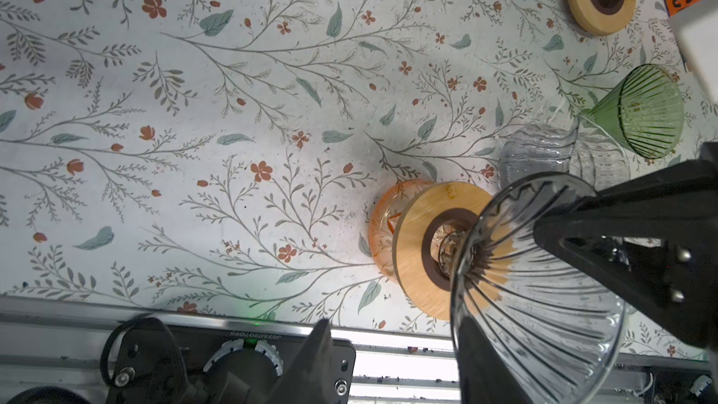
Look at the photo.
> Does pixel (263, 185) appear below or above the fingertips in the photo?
In the photo, pixel (263, 185) is above the fingertips.
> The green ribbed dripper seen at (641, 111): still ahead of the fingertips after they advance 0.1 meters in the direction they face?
Yes.
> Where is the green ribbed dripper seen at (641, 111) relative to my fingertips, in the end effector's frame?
You'd move 0.300 meters to the right, 0.028 meters down and 0.287 meters forward.
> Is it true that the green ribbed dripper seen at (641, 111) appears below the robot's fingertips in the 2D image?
No.
